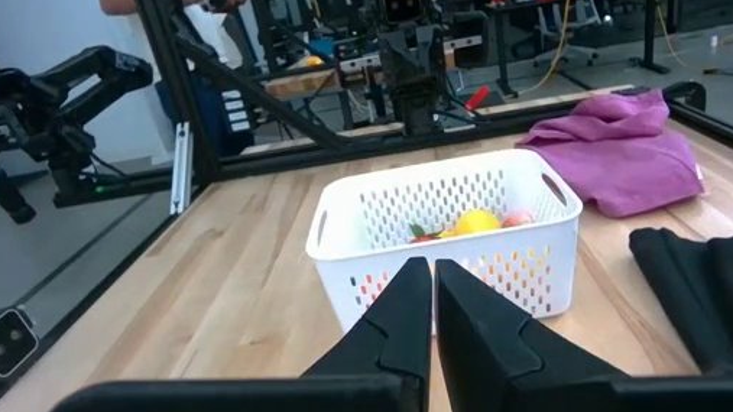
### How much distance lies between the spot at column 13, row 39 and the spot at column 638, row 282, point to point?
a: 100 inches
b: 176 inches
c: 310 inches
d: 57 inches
b: 176 inches

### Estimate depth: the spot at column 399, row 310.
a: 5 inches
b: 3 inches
b: 3 inches

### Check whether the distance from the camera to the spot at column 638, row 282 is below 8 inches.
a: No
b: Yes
a: No

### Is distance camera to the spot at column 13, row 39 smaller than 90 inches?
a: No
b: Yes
a: No

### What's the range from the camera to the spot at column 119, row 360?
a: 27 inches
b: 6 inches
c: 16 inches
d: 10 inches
c: 16 inches

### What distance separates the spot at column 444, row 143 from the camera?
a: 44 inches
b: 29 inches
b: 29 inches

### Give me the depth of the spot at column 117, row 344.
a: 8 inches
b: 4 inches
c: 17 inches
c: 17 inches

